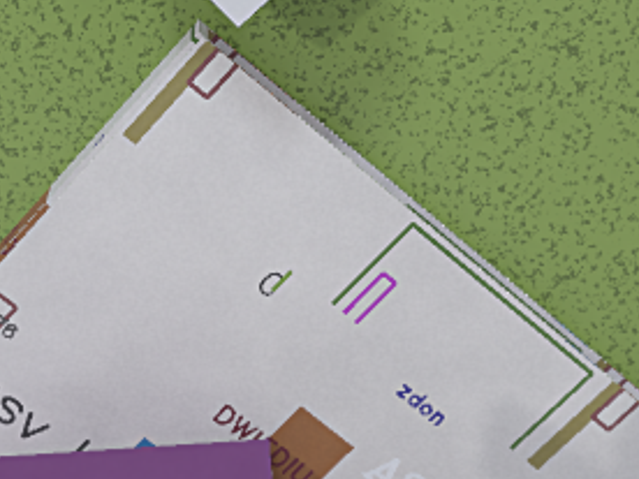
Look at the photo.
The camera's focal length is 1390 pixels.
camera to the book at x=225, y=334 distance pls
About 26.6 centimeters.
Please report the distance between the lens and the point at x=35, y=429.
Depth: 27.1 centimeters.
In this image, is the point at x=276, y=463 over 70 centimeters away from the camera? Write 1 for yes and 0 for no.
0
